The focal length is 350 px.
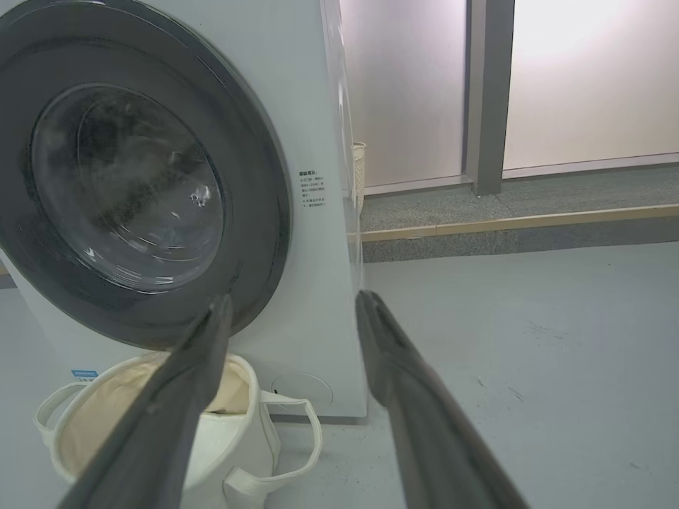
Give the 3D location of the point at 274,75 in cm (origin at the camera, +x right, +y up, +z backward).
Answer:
(-7.3, 20.1, -38.2)

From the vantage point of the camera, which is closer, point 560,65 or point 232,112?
point 232,112

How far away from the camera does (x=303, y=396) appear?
0.61m

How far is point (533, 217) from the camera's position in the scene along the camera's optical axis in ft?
3.62

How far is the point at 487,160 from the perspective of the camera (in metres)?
1.23

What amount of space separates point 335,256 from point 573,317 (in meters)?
0.68

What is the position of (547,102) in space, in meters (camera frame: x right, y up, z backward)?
(0.687, 0.504, -1.230)

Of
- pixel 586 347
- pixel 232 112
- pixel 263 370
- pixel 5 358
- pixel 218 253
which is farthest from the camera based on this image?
pixel 5 358

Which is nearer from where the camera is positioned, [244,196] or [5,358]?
[244,196]

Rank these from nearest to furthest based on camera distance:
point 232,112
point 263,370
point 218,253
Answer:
point 232,112 → point 218,253 → point 263,370

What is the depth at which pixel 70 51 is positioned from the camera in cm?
36.2

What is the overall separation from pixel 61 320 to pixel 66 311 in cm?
8.3

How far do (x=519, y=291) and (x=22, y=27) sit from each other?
1.11 meters

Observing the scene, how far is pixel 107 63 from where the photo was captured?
37.0 cm

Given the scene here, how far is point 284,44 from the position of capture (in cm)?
36.8

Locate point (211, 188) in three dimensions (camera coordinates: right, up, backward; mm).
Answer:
(-177, 91, -461)

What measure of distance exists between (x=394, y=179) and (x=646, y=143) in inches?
33.31

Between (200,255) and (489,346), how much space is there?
649 millimetres

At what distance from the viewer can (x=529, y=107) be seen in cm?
123.9

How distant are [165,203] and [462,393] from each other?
0.63m

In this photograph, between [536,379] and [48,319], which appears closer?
[48,319]

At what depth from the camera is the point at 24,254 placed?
18.96 inches

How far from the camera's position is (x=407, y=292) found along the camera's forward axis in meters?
1.04
